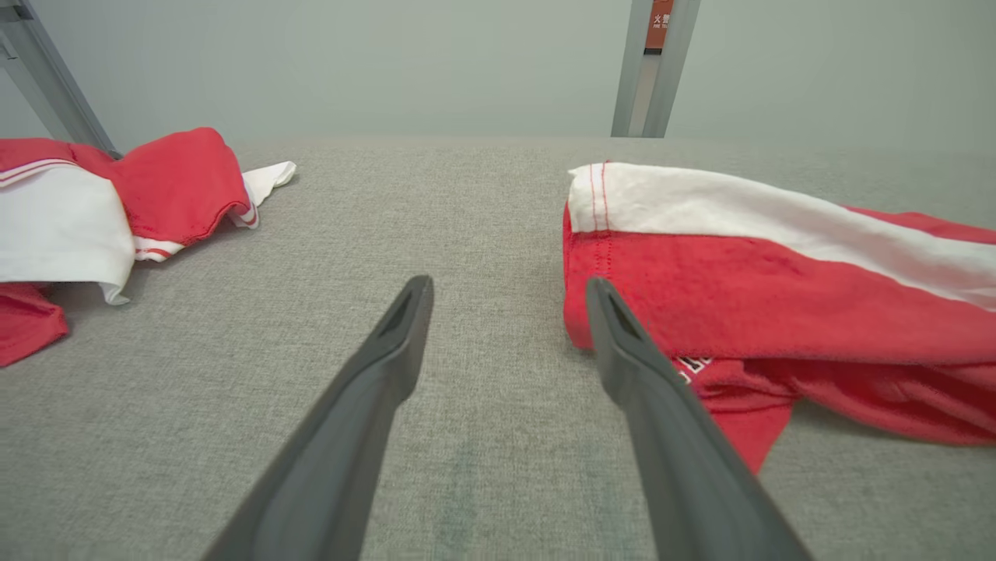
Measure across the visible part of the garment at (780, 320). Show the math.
Real size ≈ 10.1 cm
Edges: (769, 449), (792, 191)
Size in the image = √((792 − 769)² + (449 − 191)²) = 259 px
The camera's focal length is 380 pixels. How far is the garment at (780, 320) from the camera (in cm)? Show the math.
Depth = focal length × real size ÷ size in the image = 380 × 10.1 ÷ 259 = 14.8 cm
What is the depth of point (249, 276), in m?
0.219
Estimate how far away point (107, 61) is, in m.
0.599
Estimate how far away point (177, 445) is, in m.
0.149
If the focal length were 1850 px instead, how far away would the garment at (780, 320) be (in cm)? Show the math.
Depth = focal length × real size ÷ size in the image = 1850 × 10.1 ÷ 259 = 72.1 cm
